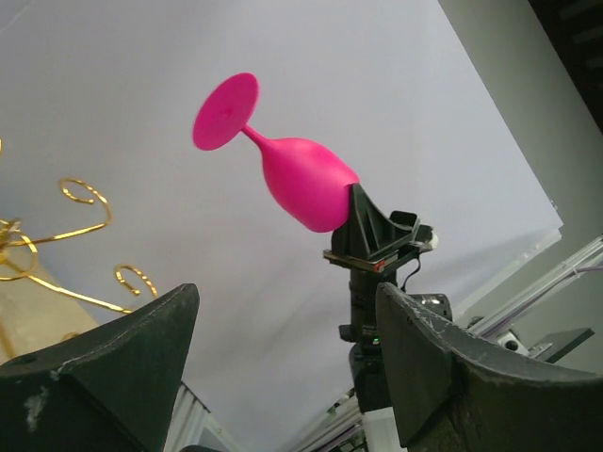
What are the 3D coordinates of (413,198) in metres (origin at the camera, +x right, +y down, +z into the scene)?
(0.232, -0.067, 0.794)

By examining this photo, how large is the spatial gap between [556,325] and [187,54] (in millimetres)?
2238

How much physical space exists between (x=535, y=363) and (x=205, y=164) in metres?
0.70

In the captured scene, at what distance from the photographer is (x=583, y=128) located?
208.6 cm

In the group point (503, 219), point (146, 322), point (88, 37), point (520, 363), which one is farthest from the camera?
point (503, 219)

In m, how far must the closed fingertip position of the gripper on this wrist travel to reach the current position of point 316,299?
0.65

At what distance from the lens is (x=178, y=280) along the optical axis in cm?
75.0

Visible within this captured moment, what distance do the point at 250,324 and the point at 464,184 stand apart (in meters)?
0.56

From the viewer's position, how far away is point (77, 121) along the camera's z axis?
2.274ft

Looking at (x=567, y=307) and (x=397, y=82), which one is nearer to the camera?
(x=397, y=82)

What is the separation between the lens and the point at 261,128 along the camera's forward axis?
2.333 feet

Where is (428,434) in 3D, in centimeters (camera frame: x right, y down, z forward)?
(3.0, 5.0, 8.8)

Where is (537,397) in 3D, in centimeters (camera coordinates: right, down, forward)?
(3.1, 2.2, 4.8)

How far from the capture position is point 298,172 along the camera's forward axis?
0.36 meters

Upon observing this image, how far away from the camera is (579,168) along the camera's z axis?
2133mm

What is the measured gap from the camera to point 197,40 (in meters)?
0.67

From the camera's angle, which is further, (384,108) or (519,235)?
(519,235)

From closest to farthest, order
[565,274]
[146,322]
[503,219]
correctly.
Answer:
[146,322]
[565,274]
[503,219]

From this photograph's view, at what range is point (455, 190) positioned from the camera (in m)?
0.80

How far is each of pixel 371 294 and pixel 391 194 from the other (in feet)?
1.31

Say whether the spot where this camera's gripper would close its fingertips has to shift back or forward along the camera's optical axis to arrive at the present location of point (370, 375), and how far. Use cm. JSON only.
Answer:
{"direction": "forward", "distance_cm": 28.9}

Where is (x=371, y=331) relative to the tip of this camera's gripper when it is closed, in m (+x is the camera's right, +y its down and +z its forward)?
(0.088, 0.101, 0.300)

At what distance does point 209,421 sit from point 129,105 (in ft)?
2.23

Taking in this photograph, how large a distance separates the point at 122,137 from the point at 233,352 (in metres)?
0.49

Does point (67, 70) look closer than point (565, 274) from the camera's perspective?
Yes

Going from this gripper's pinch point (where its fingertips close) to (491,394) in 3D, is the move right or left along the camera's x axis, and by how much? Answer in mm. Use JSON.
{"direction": "right", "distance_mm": 38}

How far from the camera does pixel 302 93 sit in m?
0.71
